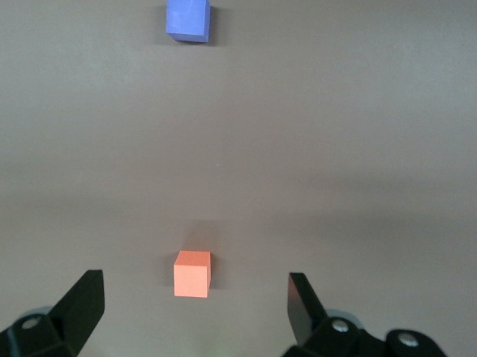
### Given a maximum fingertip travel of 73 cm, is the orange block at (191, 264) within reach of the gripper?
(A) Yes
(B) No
A

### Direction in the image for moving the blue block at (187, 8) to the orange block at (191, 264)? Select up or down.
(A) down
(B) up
A

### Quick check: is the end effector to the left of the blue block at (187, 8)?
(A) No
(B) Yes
A

